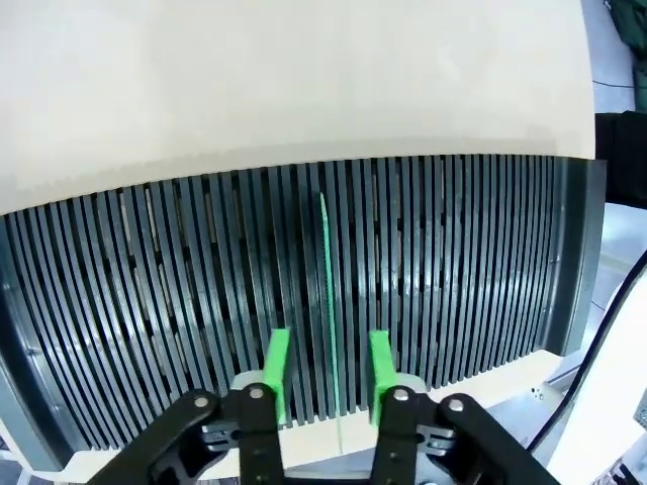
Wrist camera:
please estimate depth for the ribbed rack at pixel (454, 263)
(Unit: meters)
0.237 meters.
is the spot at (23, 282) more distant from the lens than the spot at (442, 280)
No.
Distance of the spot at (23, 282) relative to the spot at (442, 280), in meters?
0.272 meters.
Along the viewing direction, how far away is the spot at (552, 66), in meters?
0.245 meters.
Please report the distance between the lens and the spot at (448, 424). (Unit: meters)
0.091 meters.
